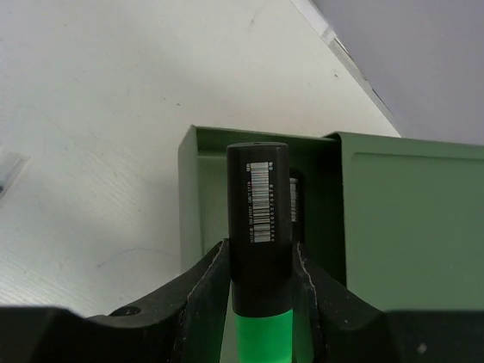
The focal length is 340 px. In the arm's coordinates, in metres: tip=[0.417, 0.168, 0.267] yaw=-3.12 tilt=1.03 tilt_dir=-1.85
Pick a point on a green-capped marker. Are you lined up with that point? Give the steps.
Green-capped marker: at (259, 191)
Where the gripper would land if lowered straight down: (261, 248)
Offset right in the image ≈ -0.005 m
Offset up in the image ≈ 0.024 m
Image right, in the arm's axes = (cos(yaw), sin(yaw)) = (cos(-3.12), sin(-3.12)) = (-1.000, -0.022)
Image up, in the arm's axes = (-sin(yaw), cos(yaw)) = (0.022, -1.000)
Move = offset right × image right + offset up × image up = -0.005 × (-1.000, -0.022) + 0.024 × (0.022, -1.000) = (0.006, -0.024) m
Target = tip + move = (0.417, 0.168) + (0.006, -0.024) = (0.423, 0.144) m
Distance to move = √(0.006² + (-0.024)²) = 0.025 m
Lined up (within 0.02 m)? 0.025 ≥ 0.02, so no
